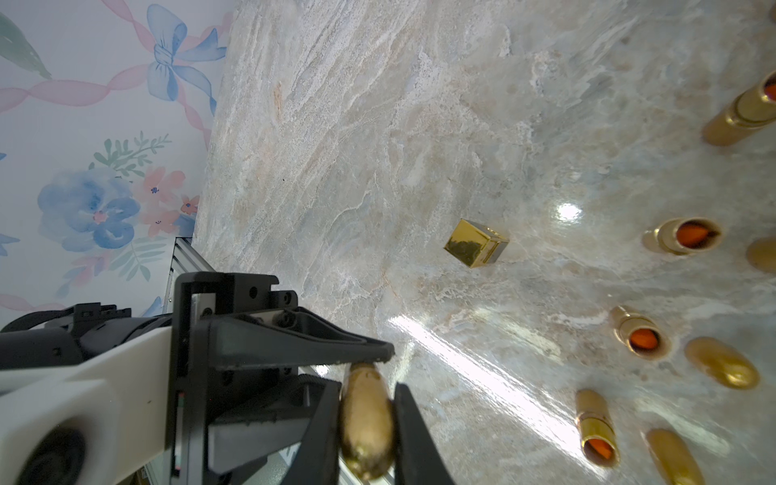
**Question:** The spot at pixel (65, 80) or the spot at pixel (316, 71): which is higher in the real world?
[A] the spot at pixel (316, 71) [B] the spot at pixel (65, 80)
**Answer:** [B] the spot at pixel (65, 80)

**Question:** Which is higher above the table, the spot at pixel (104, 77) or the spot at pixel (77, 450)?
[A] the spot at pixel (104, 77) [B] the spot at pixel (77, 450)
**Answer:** [B] the spot at pixel (77, 450)

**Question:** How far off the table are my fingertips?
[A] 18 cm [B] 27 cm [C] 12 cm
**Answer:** [A] 18 cm

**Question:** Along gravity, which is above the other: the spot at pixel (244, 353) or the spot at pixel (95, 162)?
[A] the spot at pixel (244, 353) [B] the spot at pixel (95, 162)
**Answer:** [A] the spot at pixel (244, 353)

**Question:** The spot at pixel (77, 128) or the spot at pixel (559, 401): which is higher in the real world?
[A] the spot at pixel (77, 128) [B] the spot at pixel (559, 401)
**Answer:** [A] the spot at pixel (77, 128)

